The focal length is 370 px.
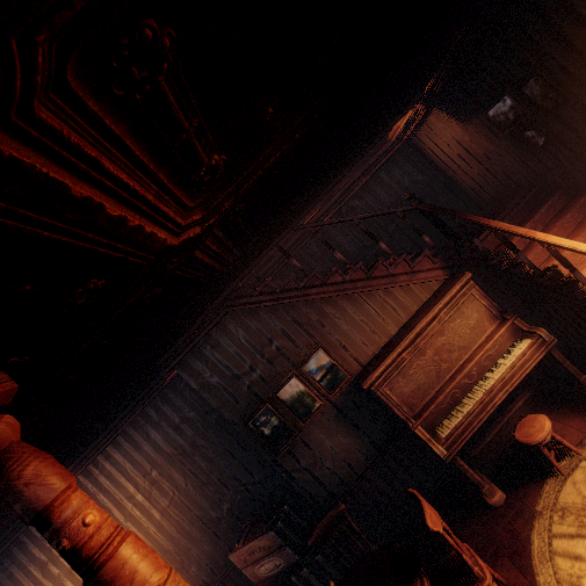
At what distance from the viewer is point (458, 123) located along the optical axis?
5321 millimetres

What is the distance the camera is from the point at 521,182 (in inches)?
209

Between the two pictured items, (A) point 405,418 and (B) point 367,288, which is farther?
(B) point 367,288

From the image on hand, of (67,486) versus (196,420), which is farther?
(196,420)

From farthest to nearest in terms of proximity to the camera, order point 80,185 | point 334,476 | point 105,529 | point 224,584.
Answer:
point 224,584, point 334,476, point 105,529, point 80,185

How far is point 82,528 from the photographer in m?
1.54

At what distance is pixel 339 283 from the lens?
5.22 meters

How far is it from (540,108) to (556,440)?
3641mm

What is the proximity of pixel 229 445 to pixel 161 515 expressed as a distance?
1.61 m

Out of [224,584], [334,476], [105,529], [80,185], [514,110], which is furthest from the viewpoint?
[224,584]

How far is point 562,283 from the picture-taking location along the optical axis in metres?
4.19

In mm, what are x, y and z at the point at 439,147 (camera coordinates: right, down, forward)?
(2443, -2434, 6100)

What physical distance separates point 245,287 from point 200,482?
3.65 metres

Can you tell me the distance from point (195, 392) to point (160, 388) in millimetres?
582

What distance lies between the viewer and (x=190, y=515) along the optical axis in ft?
21.1

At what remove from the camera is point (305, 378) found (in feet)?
17.2

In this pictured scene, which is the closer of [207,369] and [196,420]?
[207,369]

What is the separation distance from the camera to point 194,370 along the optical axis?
206 inches

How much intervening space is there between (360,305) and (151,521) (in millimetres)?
5086

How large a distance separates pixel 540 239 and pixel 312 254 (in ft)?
11.7

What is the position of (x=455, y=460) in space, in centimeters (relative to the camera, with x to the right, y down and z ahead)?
(185, 189, 426)

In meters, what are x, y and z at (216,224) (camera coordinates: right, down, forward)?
(-0.52, -0.47, 2.52)

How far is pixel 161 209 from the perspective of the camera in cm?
173
